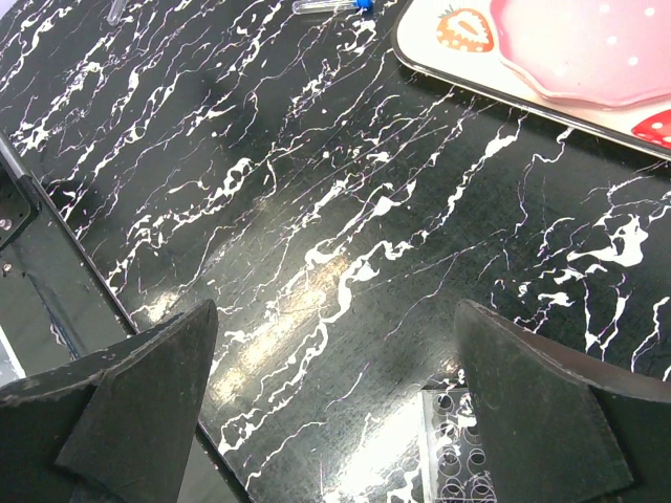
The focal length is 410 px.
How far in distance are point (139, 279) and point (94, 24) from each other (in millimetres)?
386

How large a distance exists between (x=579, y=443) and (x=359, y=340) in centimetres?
27.3

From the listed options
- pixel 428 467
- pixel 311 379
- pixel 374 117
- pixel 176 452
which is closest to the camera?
pixel 176 452

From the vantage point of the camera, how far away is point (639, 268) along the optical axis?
29.4 cm

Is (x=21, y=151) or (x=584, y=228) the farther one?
(x=21, y=151)

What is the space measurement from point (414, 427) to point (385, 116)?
272 mm

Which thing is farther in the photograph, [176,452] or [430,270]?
[430,270]

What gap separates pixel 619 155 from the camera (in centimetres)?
31.7

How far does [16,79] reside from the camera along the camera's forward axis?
575mm

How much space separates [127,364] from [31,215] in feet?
1.71

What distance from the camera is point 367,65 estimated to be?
1.334 feet

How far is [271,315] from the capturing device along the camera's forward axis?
0.37m

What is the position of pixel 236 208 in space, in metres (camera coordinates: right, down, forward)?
(-0.103, -0.048, 0.411)

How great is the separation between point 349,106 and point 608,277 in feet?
0.88

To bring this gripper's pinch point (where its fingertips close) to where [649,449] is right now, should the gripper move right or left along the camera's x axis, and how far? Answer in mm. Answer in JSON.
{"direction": "right", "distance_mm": 45}

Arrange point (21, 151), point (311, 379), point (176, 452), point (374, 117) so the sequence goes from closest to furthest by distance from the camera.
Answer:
point (176, 452), point (311, 379), point (374, 117), point (21, 151)

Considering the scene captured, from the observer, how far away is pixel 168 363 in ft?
0.35

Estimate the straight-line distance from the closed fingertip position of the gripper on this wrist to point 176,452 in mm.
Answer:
67

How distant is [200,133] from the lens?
0.45m

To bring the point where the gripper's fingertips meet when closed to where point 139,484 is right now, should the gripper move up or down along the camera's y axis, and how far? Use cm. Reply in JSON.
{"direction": "down", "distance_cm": 3.2}

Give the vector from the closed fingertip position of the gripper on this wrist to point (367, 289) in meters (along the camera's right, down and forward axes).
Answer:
(0.025, 0.009, 0.201)

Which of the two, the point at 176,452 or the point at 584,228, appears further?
the point at 584,228

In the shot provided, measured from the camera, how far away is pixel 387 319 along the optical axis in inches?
13.35

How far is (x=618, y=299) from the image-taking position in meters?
0.29

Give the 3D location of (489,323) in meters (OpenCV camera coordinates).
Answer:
(0.042, 0.019, 0.116)

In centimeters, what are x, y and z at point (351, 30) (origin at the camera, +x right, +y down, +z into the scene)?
(1.3, -23.3, 42.3)

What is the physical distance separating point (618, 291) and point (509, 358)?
9.82 inches
